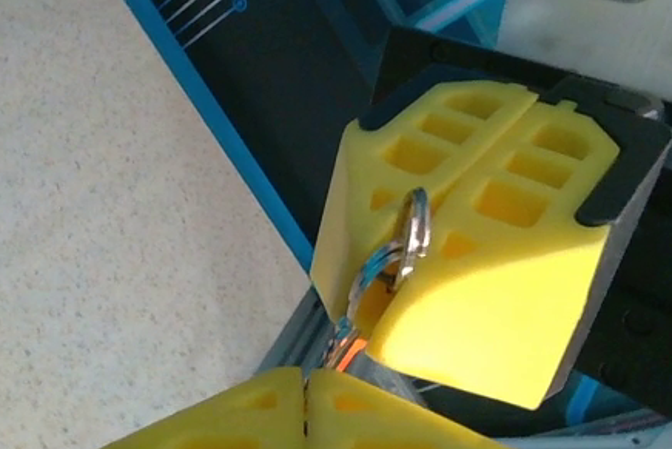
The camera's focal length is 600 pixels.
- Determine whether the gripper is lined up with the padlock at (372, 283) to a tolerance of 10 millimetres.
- No
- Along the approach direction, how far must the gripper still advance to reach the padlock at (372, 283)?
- 6 millimetres
